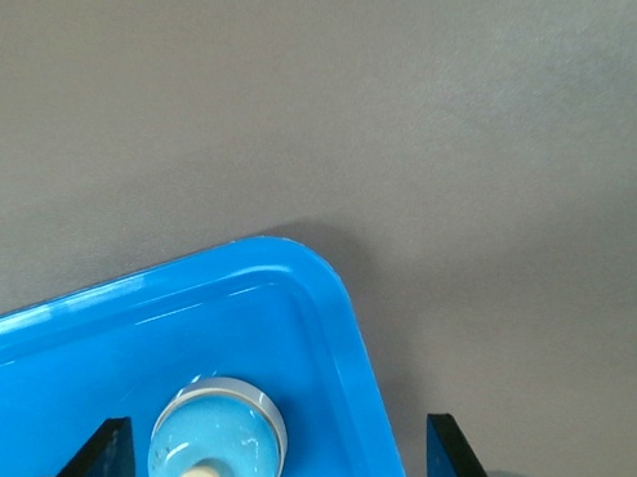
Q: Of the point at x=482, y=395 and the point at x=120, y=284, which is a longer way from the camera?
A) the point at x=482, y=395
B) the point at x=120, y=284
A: A
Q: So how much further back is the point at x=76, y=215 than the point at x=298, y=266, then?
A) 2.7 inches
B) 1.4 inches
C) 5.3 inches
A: B
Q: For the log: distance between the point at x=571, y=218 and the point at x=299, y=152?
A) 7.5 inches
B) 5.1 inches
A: B
